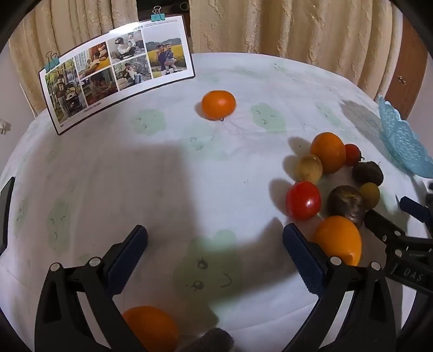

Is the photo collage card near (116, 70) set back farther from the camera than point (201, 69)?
Nope
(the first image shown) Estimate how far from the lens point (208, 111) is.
About 17.5 centimetres
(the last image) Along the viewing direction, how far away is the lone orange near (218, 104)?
About 16.7 centimetres
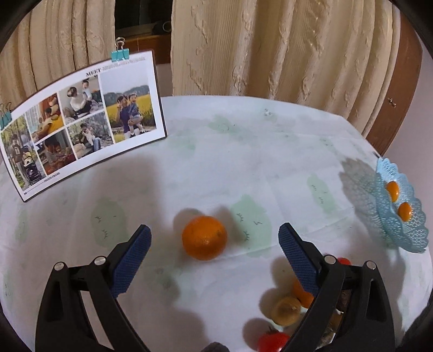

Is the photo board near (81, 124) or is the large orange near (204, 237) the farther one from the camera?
The photo board
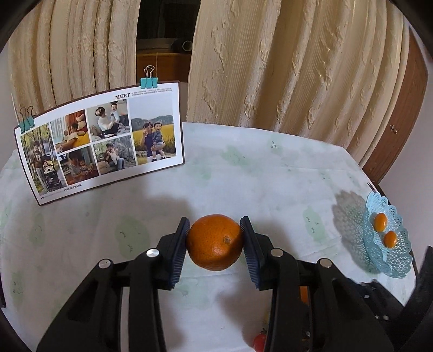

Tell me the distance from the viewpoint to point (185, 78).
About 51.7 centimetres
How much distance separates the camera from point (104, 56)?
About 29.7 centimetres
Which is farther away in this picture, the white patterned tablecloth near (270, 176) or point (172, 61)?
Point (172, 61)
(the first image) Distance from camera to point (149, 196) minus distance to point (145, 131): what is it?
About -5.1 centimetres
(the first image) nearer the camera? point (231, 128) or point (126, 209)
Point (126, 209)
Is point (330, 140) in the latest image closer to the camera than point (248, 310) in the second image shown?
Nope
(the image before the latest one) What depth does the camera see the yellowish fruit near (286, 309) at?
About 9.3 centimetres
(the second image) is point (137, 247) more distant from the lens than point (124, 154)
Nope
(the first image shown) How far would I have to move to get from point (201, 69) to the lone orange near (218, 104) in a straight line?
About 21.1 centimetres
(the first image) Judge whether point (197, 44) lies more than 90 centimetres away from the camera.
Nope
